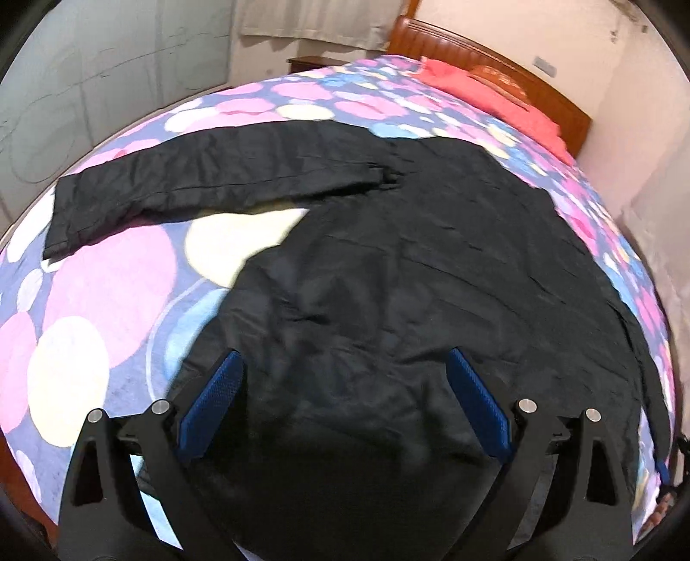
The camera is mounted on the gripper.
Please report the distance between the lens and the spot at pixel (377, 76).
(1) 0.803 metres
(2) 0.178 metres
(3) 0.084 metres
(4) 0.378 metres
1
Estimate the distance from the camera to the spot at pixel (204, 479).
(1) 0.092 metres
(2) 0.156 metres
1
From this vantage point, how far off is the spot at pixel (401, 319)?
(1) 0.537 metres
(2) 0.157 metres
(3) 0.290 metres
2
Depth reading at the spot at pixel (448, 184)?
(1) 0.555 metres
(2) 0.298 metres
2
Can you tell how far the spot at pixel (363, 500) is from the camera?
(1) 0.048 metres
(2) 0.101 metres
2
